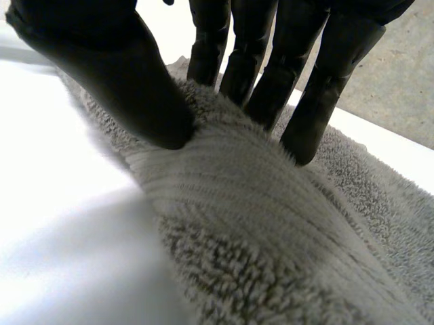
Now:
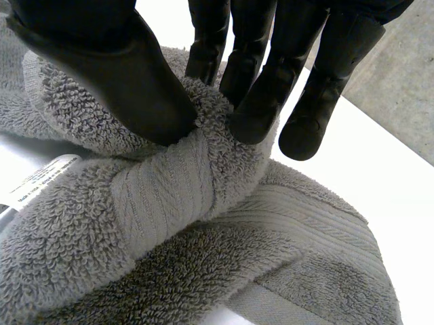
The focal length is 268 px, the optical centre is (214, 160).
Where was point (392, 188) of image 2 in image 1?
out of view
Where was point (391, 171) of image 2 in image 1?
out of view
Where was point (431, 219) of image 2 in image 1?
out of view
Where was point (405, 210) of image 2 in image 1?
out of view
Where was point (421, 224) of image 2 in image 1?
out of view
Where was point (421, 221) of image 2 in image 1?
out of view
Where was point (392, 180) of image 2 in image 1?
out of view
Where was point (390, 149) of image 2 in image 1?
out of view
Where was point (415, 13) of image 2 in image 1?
out of view
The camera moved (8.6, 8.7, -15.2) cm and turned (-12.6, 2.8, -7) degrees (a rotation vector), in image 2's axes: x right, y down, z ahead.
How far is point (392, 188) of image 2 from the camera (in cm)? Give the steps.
Same point in image 1: out of view, so can't triangulate
Depth ≈ 46.5 cm
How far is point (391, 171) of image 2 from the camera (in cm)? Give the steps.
Same point in image 1: out of view, so can't triangulate
Depth ≈ 49.5 cm
